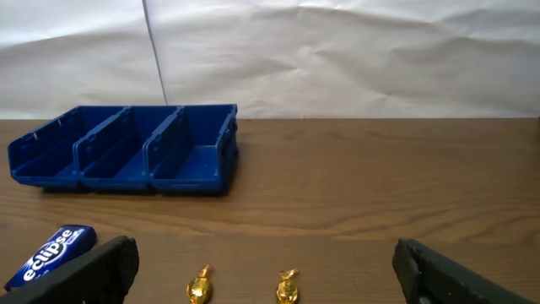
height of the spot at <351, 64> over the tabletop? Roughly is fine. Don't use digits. Five inches
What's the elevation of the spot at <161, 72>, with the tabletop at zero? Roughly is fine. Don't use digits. Four inches
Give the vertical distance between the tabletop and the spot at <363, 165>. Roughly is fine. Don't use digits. Zero inches
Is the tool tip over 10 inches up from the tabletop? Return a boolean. False
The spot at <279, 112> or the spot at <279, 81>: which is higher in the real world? The spot at <279, 81>
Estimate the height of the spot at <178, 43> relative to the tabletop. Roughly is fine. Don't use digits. Six inches
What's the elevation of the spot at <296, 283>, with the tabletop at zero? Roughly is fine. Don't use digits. Zero inches
